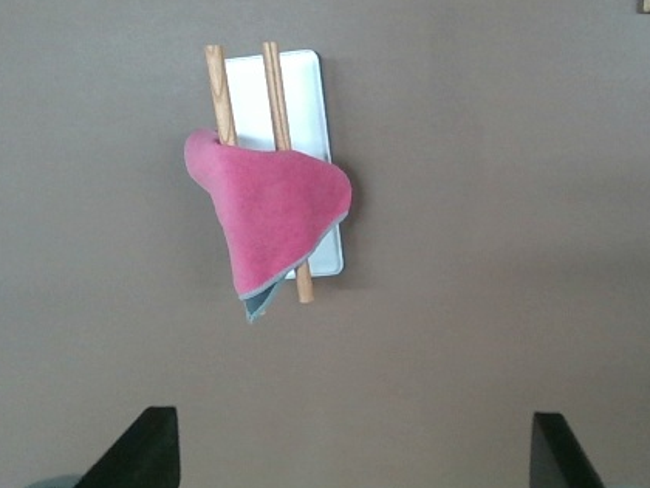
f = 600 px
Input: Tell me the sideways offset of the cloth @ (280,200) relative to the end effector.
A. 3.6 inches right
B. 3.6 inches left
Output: B
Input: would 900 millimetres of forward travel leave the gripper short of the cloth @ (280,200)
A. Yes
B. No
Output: B
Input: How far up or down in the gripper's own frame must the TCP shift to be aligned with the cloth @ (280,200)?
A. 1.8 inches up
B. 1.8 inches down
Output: A
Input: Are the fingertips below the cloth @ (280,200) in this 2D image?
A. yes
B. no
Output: A
